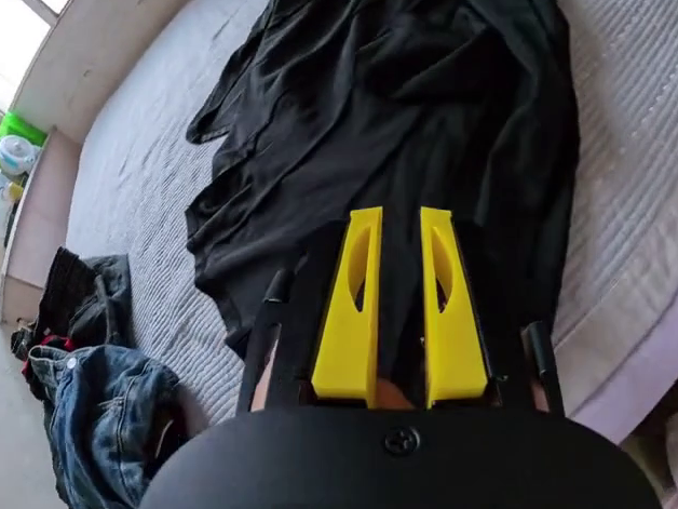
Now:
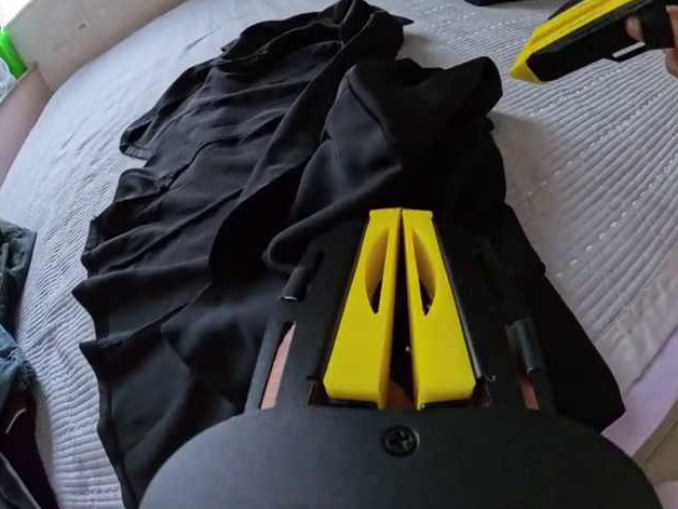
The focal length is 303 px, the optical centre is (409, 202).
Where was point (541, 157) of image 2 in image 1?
[611, 21]
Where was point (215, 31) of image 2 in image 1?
[235, 14]
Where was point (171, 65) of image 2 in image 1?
[205, 58]
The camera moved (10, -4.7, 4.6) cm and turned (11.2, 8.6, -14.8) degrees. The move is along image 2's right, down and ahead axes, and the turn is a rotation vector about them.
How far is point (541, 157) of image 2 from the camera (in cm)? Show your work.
Same point in image 1: (611, 21)
Lens distortion: too large to triangulate
Depth by eye: about 31.0 cm
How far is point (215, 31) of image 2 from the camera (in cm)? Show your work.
Same point in image 1: (235, 14)
Lens distortion: too large to triangulate
Depth by eye: about 78.7 cm
